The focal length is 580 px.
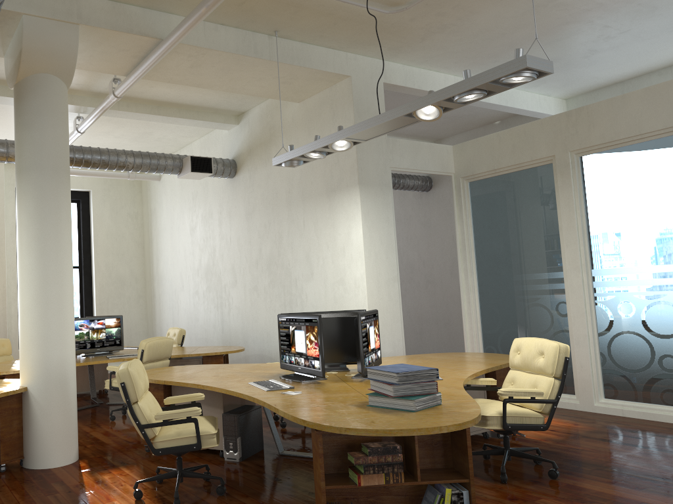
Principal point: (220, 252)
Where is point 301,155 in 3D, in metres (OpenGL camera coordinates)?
(0.84, 0.99, -5.96)

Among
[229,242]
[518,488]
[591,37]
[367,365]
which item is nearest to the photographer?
[518,488]

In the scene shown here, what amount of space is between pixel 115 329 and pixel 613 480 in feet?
20.2

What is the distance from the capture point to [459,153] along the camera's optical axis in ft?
26.1

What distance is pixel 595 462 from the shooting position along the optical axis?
468cm

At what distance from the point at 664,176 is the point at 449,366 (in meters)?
3.08

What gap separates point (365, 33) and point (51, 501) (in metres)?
5.81

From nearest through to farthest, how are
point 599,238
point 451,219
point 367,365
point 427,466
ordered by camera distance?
point 427,466 < point 367,365 < point 599,238 < point 451,219

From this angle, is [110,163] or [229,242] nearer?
[110,163]

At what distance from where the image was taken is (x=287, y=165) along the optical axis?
624cm

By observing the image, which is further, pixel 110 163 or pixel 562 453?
pixel 110 163

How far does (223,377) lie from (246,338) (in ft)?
13.1

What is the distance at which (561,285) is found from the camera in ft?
22.4

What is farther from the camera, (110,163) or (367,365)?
(110,163)

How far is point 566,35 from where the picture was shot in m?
7.08

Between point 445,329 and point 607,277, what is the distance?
17.8 feet

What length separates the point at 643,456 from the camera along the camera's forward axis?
4774mm

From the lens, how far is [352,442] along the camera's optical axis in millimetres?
3532

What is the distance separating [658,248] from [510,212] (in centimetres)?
170

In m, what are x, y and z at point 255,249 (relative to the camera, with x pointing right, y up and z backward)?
(0.55, 0.05, -9.13)

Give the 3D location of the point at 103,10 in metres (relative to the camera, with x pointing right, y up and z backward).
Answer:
(-1.14, 2.36, -5.68)

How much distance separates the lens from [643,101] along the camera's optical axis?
6015 mm

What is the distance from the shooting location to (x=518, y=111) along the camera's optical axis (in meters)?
9.06
